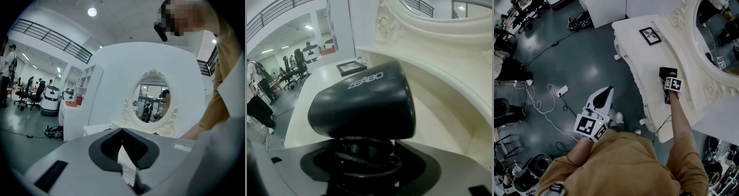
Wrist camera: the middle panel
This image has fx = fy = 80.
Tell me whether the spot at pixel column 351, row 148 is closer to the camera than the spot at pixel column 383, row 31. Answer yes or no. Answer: Yes.
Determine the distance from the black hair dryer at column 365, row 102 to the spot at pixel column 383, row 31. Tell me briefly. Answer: Roughly 404 millimetres.
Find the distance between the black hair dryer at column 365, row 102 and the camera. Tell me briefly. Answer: 59 millimetres or so.
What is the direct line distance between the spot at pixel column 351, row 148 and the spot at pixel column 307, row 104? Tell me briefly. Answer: The distance is about 193 millimetres.
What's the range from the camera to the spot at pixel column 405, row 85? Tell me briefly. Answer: I'd estimate 53 millimetres.
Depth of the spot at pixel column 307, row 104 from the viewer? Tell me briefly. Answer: 180 millimetres or so.
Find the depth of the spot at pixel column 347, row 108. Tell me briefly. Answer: Looks like 63 millimetres.
